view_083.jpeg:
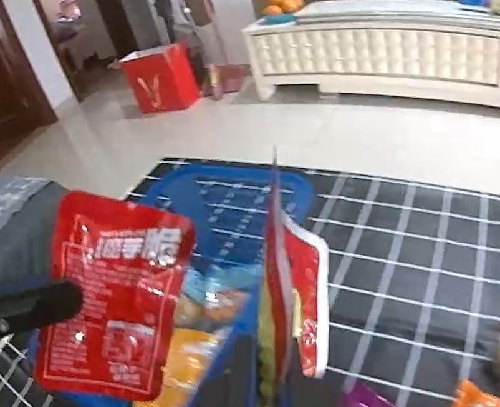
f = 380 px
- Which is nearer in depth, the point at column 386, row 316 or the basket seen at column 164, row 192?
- It looks like the point at column 386, row 316 is nearer.
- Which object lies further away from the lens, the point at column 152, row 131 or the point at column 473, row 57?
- The point at column 152, row 131 is deeper.
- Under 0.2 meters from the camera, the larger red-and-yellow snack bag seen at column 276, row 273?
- Yes
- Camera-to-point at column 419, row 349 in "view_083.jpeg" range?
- It's roughly 0.312 meters from the lens.
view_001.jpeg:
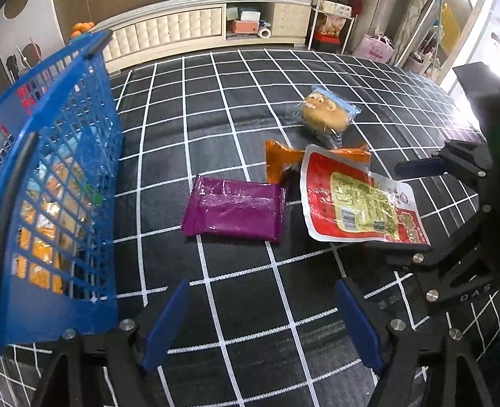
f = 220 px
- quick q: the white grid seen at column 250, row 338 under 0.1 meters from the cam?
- No
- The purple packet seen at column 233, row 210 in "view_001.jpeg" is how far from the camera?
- 0.173 meters or so.
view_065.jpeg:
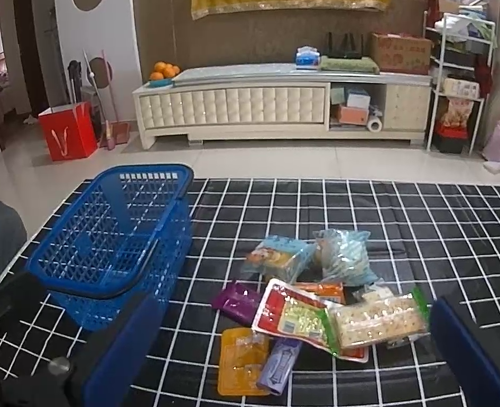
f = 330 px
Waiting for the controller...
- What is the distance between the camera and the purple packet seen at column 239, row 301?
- Looks like 0.427 meters.
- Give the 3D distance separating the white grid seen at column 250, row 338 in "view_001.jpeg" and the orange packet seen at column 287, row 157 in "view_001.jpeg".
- They're about 0.139 meters apart.
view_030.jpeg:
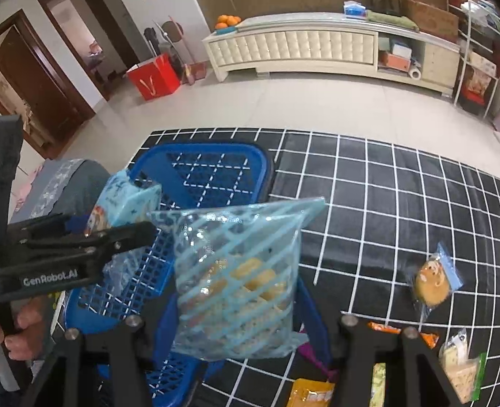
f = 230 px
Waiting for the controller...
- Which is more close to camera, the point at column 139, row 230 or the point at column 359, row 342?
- The point at column 359, row 342 is the nearer one.
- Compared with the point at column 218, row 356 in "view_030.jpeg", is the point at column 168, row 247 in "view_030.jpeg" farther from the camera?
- Yes
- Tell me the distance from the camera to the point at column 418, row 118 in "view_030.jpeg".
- Depth: 0.914 meters.
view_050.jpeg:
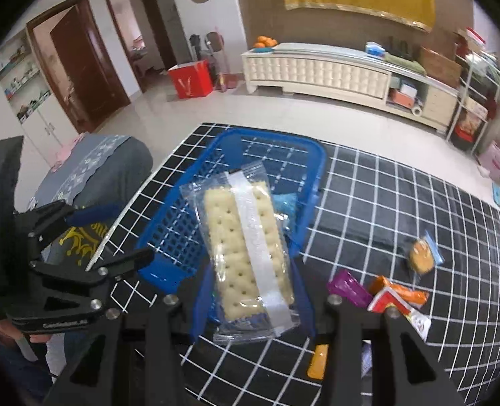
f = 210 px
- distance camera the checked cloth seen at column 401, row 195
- Maybe 0.339 meters.
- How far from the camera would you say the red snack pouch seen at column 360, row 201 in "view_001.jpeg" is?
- The depth is 0.171 meters.
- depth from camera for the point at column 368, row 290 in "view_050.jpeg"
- The camera is 0.256 meters from the point at column 368, row 290 in "view_050.jpeg".
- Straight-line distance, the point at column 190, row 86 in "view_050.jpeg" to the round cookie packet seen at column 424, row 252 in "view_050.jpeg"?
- The distance is about 2.078 meters.
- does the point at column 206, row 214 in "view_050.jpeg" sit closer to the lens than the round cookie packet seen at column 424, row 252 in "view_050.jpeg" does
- Yes
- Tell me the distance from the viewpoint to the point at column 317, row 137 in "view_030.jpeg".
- 0.376 meters, roughly.
